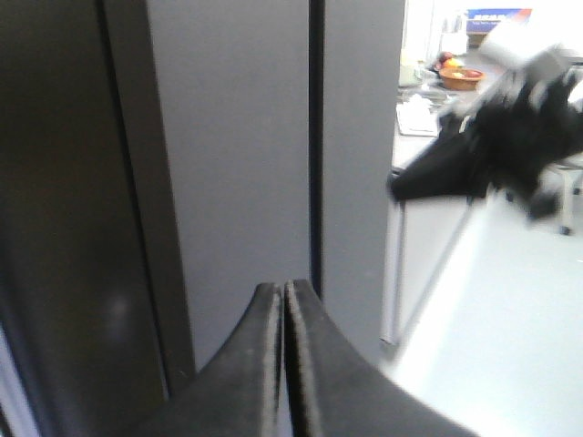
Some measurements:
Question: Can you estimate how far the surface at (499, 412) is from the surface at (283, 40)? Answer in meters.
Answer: 1.56 m

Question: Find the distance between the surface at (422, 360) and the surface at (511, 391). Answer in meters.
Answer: 0.33 m

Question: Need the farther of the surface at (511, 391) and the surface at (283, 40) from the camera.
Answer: The surface at (511, 391)

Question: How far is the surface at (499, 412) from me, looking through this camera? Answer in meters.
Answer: 1.60 m

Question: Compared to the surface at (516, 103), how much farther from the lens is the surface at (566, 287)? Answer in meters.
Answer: 1.79 m

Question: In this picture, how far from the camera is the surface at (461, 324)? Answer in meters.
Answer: 2.01 m

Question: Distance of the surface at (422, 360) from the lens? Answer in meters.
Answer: 1.83 m

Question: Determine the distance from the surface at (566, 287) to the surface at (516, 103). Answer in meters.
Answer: 2.18 m

